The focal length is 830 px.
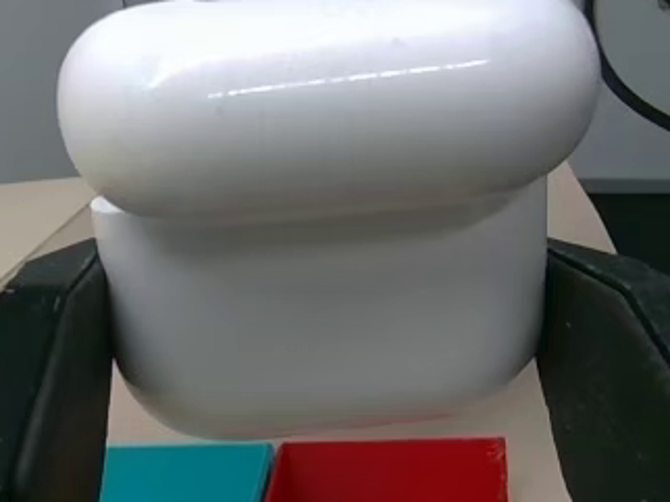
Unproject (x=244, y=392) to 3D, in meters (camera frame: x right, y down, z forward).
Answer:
(-0.010, 0.016, 0.091)

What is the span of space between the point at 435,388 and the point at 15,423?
4.8cm

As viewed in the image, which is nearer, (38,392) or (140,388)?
(38,392)

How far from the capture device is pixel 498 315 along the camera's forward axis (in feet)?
0.299

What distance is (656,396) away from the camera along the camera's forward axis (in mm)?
72

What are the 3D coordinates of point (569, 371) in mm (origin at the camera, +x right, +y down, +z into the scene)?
(25, 13, 91)

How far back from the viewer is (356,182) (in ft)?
0.250

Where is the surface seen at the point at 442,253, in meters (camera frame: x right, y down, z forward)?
(0.011, 0.000, 0.088)

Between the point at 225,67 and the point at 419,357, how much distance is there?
3.9cm

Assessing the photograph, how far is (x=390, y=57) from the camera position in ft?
0.240

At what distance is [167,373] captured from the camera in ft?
0.295

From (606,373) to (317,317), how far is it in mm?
29

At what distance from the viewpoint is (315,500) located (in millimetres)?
281

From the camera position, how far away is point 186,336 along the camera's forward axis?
8.8 cm

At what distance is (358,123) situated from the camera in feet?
0.240

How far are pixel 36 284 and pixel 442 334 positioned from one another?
43mm

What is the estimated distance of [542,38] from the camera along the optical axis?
0.075 m
